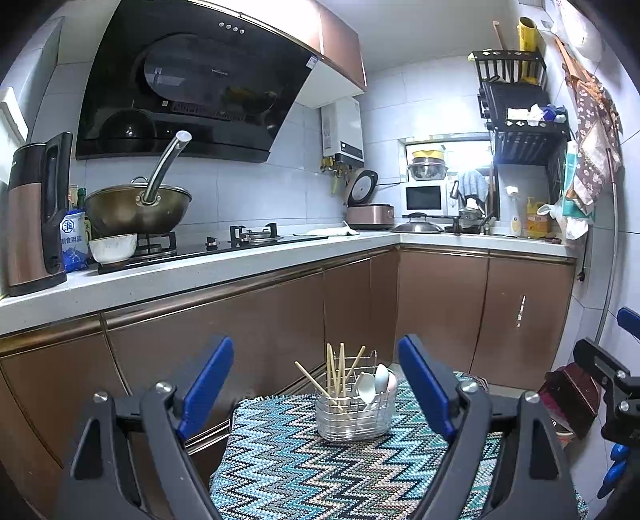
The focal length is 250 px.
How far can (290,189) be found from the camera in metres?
1.326

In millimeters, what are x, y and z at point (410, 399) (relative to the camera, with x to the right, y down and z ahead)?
(215, 299, 480)

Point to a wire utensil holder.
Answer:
[355,416]

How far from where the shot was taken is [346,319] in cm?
82.8

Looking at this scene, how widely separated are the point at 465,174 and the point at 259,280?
4.106 feet

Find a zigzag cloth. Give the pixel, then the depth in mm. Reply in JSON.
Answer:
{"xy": [304, 468], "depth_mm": 322}

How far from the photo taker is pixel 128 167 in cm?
66.7

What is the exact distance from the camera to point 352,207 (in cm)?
164.0

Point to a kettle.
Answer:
[36, 216]

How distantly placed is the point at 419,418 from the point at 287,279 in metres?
0.448

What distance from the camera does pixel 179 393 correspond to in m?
0.073

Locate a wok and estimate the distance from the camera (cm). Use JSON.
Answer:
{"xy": [138, 210], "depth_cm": 43.3}

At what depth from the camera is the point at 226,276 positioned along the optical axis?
45.5cm

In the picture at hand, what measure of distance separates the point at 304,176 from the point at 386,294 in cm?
83.8

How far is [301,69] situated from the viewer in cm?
79.9

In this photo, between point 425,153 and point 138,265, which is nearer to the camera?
point 138,265

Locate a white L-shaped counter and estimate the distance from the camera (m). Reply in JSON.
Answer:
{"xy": [224, 260], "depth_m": 0.449}

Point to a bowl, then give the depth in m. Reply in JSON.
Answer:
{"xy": [113, 248], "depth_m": 0.338}

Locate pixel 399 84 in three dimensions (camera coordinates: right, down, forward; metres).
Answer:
(0.639, -1.427, 1.416)

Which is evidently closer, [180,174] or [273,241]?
[273,241]

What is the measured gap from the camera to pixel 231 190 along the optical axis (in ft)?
3.428

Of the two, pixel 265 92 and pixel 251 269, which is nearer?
pixel 251 269

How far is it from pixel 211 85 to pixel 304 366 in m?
0.956
